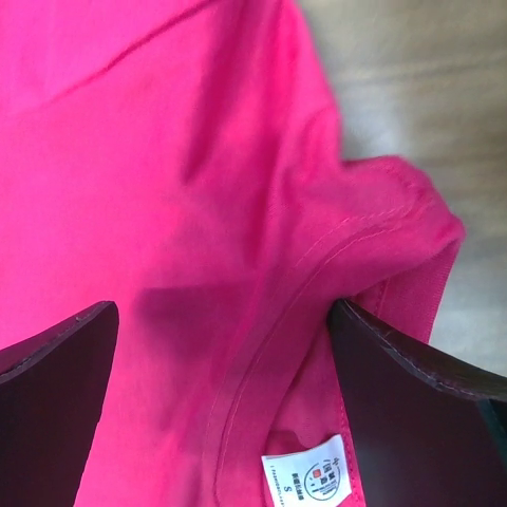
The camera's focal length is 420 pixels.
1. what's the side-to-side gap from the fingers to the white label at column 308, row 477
Right: 3.1 centimetres.
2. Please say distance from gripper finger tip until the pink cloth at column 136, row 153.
6.5 centimetres.
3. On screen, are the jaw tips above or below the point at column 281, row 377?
Above.
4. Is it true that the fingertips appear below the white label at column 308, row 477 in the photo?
No.
